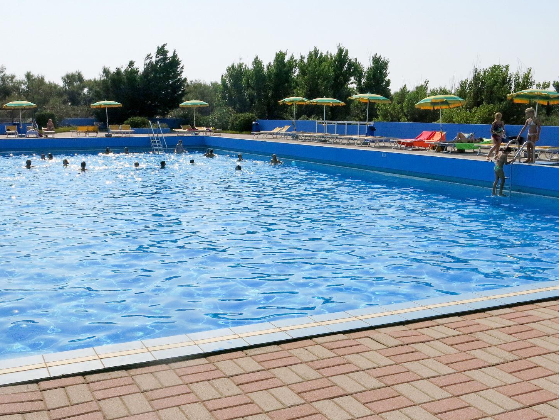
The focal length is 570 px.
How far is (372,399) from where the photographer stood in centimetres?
312

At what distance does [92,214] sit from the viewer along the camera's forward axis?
428 inches

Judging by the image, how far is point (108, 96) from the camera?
129 ft

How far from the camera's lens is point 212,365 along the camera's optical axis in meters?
3.50

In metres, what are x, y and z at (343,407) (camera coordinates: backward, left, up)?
(-3.02, -0.32, -1.01)

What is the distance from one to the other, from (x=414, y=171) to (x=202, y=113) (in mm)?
34995

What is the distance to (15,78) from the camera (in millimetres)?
58861

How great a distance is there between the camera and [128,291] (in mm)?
6473

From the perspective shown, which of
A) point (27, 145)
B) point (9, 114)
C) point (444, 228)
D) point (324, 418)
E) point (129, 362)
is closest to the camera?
point (324, 418)

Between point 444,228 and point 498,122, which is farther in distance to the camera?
point 498,122

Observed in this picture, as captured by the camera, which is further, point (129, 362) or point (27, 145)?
point (27, 145)

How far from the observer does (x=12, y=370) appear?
3.34 metres

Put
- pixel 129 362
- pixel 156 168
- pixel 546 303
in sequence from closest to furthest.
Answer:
pixel 129 362 < pixel 546 303 < pixel 156 168

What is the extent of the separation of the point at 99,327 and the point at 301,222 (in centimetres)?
548

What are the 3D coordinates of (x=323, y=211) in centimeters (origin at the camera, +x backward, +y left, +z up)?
(-1159, -87, -2)

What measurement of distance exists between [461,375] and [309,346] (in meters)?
0.94

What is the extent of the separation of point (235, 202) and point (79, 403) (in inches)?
376

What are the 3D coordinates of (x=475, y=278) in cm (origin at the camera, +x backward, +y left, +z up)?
(-712, -236, -82)

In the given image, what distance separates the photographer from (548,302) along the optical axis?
4.83 m

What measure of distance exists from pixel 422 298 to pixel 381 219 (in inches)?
177

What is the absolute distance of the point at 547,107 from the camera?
2875 cm

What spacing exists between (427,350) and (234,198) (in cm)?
956

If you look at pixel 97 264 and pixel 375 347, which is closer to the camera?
pixel 375 347
